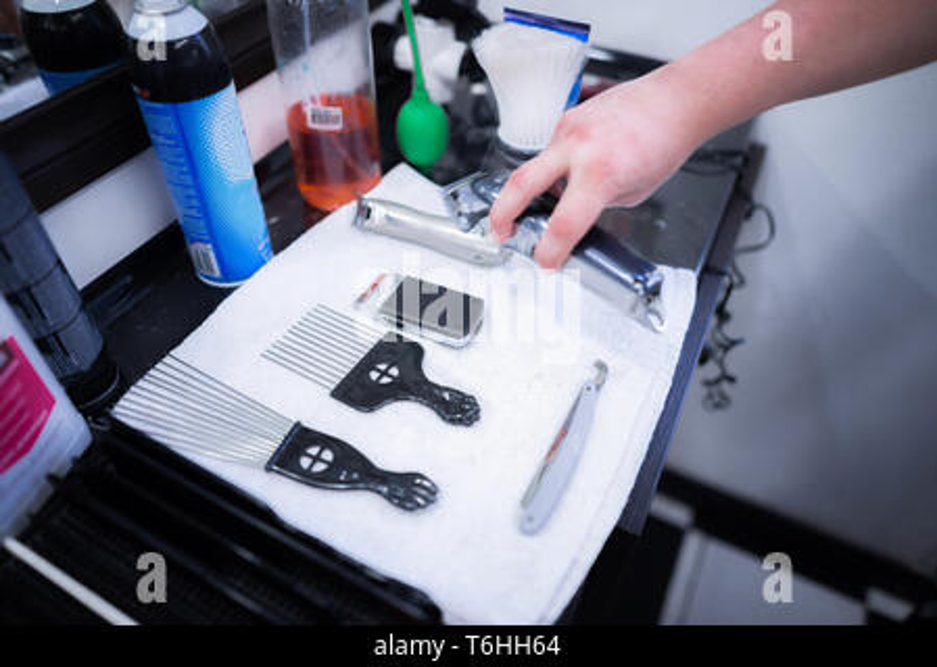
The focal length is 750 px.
Identify the one closer to the camera: the spot at pixel (x=865, y=99) or the metal pick comb at (x=253, y=434).
a. the spot at pixel (x=865, y=99)
b. the metal pick comb at (x=253, y=434)

b. the metal pick comb at (x=253, y=434)

Identify the one closer to the camera: the spot at pixel (x=261, y=338) or the spot at pixel (x=303, y=51).
a. the spot at pixel (x=261, y=338)
b. the spot at pixel (x=303, y=51)

a. the spot at pixel (x=261, y=338)

Where along the depth axis is the spot at pixel (x=464, y=551), counting from the camera?
a. 0.876 metres
b. 0.466 metres

b. 0.466 metres

How much distance lies between the metal pick comb at (x=253, y=434) and the spot at pixel (x=464, y=551), point to point?
a. 0.362 metres
b. 0.165 metres
c. 0.075 metres
d. 0.034 metres

b. 0.165 metres

Straight-line distance, the spot at pixel (x=303, y=51) to the spot at pixel (x=865, y=99)?
a. 0.544 metres
b. 0.862 metres

a. 0.544 metres

